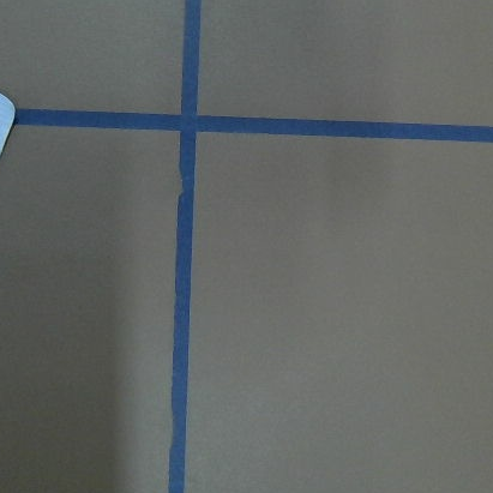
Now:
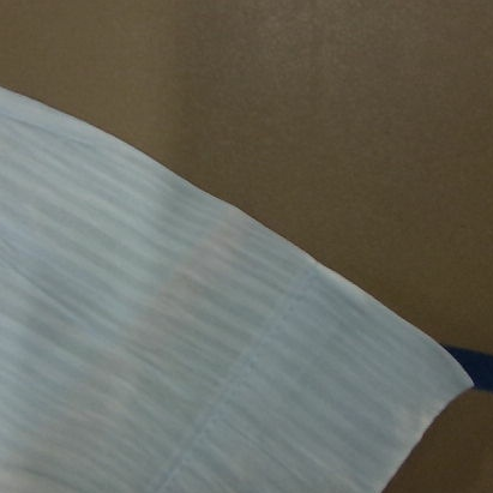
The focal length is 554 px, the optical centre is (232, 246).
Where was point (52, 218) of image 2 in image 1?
out of view
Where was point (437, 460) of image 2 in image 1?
[20, 152]
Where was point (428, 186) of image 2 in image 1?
out of view
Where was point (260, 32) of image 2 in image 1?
out of view
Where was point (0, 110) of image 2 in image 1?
out of view
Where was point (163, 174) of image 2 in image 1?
out of view
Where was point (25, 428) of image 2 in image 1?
out of view
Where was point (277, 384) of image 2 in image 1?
out of view
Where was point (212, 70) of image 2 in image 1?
out of view
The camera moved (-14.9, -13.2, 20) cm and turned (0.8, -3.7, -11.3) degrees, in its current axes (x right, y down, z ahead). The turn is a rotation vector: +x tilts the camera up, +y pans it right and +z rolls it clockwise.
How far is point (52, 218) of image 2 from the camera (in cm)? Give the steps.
In image 1: out of view, so can't triangulate
Estimated depth ≈ 14.9 cm
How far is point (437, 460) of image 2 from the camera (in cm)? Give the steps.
In image 1: (20, 152)
Lens distortion: small
Corrected for the turn = (20, 152) rotated by (-0.8, 3.7, 11.3) degrees = (81, 126)
Shift in x = 81 - 437 = -356 px
Pixels from centre = 81 - 232 = -151 px
Depth = (focal length · move right - pixels from centre · move ahead) / shift = (554 · (-14.9) - (-151) · 20) / (-356) = (-8254.6 - (-3020)) / (-356) = -5234.6 / (-356) = 14.7 cm
